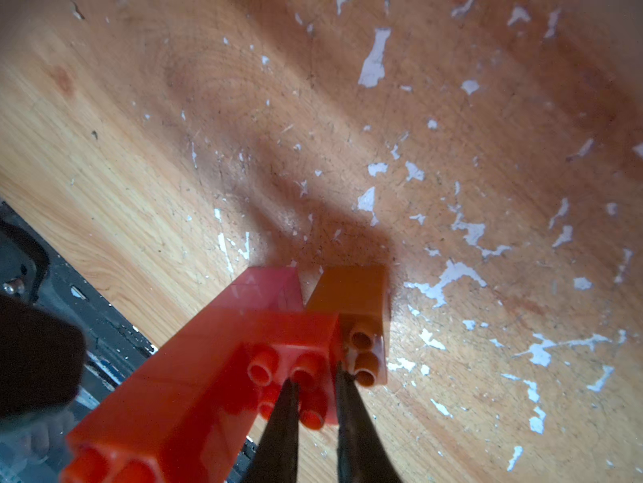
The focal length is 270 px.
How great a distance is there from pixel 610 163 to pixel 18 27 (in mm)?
305

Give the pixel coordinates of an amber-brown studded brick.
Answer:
(352,297)

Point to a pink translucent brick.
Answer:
(271, 287)

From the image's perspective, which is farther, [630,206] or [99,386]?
[99,386]

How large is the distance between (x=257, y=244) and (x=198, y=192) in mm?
44

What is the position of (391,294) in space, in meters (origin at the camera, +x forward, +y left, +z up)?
(0.147, -0.038, -0.027)

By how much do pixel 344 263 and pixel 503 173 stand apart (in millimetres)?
82

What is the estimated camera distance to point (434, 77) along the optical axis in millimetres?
111

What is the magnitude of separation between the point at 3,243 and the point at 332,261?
277 millimetres

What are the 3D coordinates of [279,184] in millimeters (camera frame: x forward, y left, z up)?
(141, 22, 28)

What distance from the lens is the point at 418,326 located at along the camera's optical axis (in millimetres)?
144

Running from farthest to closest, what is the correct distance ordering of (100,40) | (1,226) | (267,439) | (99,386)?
(99,386)
(1,226)
(100,40)
(267,439)

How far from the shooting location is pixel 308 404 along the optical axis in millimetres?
88

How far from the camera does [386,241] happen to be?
0.455 ft

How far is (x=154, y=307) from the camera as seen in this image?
0.192 meters

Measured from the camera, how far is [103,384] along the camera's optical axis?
0.844ft

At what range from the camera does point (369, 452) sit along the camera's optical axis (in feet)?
0.212

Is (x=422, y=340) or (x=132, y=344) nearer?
(x=422, y=340)

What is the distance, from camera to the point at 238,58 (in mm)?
127
